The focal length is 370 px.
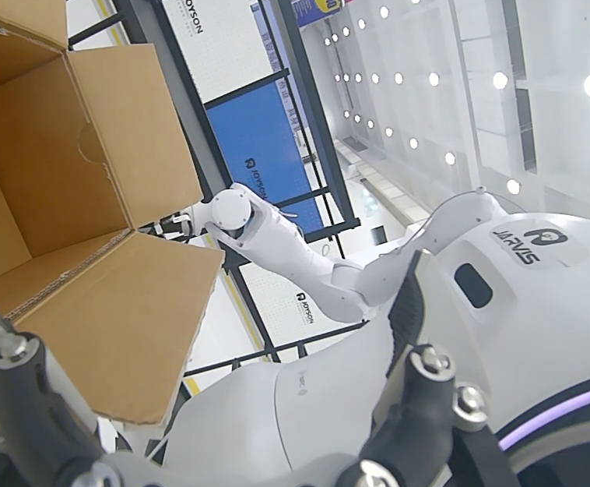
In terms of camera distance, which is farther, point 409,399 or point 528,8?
point 528,8

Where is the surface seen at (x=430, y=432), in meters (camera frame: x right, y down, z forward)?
(0.025, 0.035, 0.072)

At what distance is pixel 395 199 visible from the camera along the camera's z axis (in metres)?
6.45

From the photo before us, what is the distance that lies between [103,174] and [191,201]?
13.9cm

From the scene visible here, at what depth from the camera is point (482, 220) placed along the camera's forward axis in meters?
0.58

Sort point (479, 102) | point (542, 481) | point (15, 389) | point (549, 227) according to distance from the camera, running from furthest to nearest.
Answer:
point (479, 102)
point (549, 227)
point (542, 481)
point (15, 389)

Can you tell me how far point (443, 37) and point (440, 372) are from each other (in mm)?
6303

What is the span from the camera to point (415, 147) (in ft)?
21.30

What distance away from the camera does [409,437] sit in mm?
70

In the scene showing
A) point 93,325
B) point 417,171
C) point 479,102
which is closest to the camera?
point 93,325

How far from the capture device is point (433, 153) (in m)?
6.33

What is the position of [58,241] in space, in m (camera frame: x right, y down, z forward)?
(-0.311, -0.003, 0.449)

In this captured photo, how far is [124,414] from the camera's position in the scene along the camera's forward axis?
7.22 inches

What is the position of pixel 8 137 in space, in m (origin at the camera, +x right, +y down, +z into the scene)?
(-0.358, -0.134, 0.411)

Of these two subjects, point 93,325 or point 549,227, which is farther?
point 549,227

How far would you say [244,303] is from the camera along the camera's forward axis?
3.72 meters

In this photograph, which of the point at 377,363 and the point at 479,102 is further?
the point at 479,102

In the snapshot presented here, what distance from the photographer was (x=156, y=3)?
40.88 inches

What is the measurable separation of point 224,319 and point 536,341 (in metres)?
3.03

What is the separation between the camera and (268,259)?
73.2 centimetres

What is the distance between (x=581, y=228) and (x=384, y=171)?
6563 mm

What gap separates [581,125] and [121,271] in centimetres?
545.7

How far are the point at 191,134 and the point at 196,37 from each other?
2.30 meters
